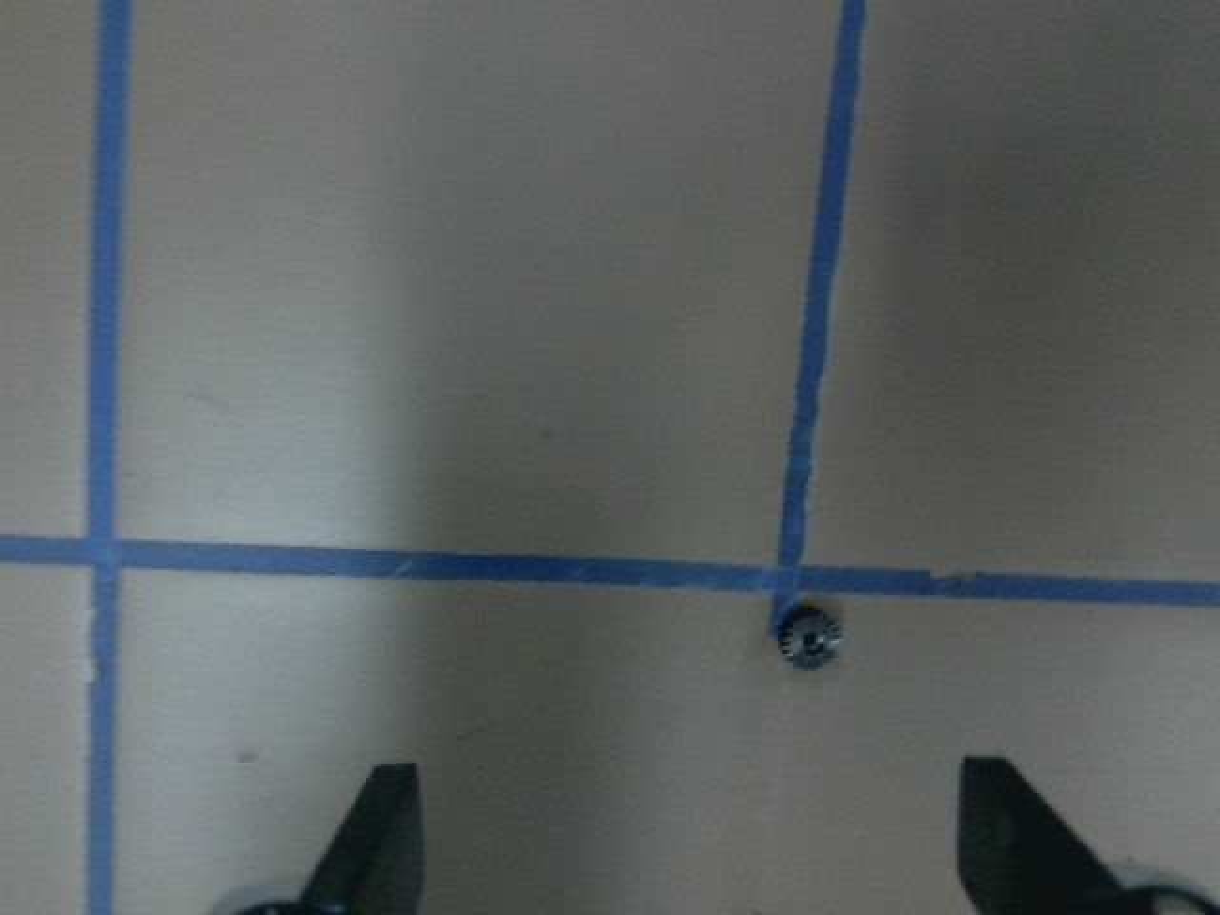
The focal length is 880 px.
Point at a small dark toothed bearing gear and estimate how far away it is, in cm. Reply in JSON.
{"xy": [811, 637], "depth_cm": 32.5}
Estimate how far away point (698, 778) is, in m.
0.34
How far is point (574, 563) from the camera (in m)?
0.32
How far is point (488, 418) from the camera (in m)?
0.31
